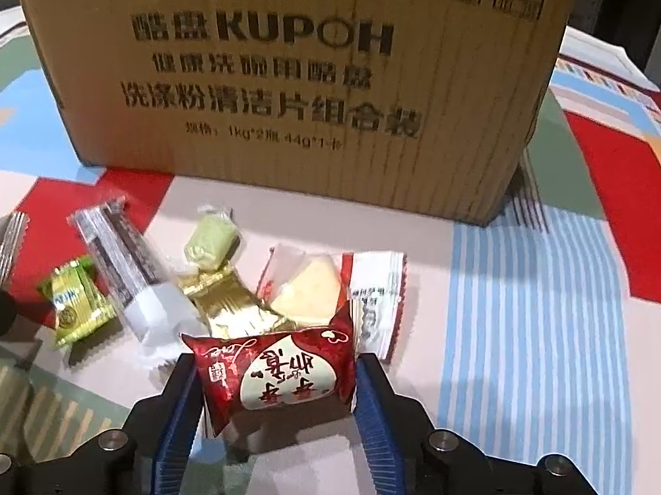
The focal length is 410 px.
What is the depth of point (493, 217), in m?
0.18
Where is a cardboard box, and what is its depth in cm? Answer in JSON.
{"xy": [342, 29], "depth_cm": 12.4}
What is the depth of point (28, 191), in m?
0.22
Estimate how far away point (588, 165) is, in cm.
21.6
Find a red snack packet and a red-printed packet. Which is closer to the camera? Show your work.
Red snack packet: pixel (258, 372), depth ≈ 10.4 cm
Red-printed packet: pixel (302, 286), depth ≈ 15.8 cm
Compare the depths: 10.4 < 15.8
Closer to the camera: red snack packet
